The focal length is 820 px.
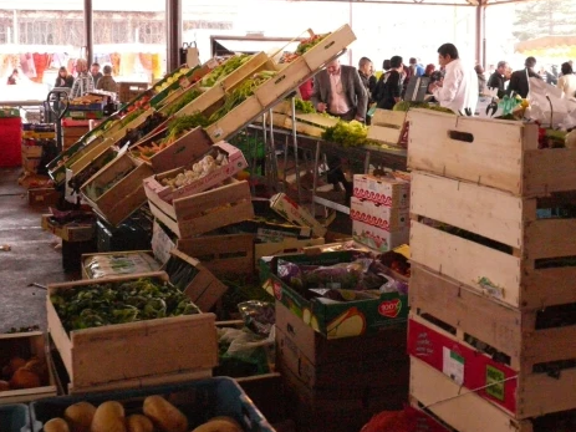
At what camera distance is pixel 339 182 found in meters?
8.90

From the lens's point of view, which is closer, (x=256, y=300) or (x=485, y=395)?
(x=485, y=395)

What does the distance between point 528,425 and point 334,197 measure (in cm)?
556

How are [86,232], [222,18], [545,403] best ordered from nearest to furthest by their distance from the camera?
[545,403] < [86,232] < [222,18]

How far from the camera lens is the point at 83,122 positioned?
35.5 feet

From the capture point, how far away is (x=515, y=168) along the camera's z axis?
2.18 m

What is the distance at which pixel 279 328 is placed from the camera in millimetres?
3484

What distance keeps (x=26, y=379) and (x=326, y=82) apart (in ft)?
25.8

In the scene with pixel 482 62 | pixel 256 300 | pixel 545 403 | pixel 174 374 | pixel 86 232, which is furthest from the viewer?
pixel 482 62

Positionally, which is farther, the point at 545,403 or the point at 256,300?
the point at 256,300

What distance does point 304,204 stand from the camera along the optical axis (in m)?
8.03

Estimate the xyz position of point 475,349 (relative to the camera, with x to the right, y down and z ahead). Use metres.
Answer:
(0.56, 0.39, 2.46)

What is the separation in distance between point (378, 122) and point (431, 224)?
3.89m

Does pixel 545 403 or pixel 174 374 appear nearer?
pixel 545 403

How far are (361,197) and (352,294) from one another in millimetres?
2671

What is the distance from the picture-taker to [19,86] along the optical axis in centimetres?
2145

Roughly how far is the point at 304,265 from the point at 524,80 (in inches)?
411

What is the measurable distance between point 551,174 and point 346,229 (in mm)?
5387

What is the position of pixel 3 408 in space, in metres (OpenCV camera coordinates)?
(-0.84, 0.57, 2.44)

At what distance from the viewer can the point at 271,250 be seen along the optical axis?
17.1ft

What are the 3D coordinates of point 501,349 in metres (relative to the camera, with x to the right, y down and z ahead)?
(0.60, 0.37, 2.31)

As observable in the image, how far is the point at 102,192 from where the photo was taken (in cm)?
649

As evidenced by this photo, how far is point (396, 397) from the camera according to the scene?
3351mm
